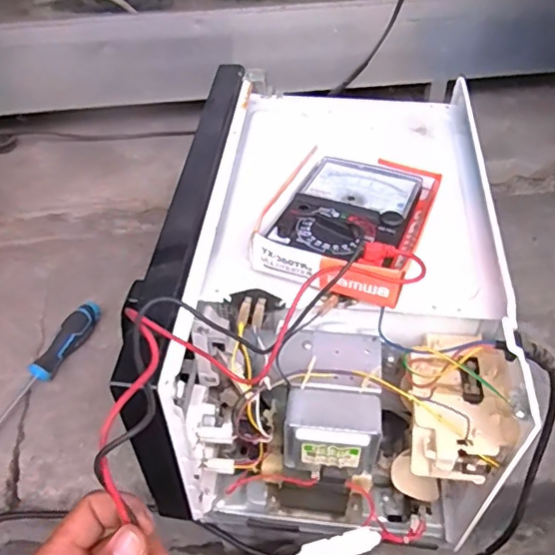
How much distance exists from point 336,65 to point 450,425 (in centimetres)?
66.4

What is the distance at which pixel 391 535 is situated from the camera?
0.554 metres

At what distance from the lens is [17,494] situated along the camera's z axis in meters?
0.621

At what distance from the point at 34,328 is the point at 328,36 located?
604 millimetres

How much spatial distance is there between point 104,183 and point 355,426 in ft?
1.916

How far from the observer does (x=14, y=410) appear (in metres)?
0.665

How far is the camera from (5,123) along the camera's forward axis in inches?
35.57

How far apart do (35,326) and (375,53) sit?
0.638 metres

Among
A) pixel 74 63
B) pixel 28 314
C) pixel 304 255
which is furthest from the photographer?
pixel 74 63

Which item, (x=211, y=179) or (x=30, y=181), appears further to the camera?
(x=30, y=181)

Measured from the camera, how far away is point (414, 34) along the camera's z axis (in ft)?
2.927

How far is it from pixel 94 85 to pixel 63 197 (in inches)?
7.94

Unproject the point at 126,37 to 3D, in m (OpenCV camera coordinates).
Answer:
(-0.224, -0.356, 0.852)

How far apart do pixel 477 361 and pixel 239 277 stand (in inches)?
8.23

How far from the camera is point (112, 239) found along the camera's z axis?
0.852 metres

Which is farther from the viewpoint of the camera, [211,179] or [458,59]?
[458,59]

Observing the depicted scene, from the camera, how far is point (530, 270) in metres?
0.820

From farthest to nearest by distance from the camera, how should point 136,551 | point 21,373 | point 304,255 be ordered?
1. point 21,373
2. point 304,255
3. point 136,551

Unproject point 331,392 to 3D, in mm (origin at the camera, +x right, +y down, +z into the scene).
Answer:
(41, 88, 446)

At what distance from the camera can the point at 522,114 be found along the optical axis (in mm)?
966

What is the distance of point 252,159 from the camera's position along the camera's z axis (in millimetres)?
606

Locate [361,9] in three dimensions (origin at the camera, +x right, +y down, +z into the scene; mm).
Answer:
(125, -396, 850)

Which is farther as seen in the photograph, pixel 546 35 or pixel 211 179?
pixel 546 35
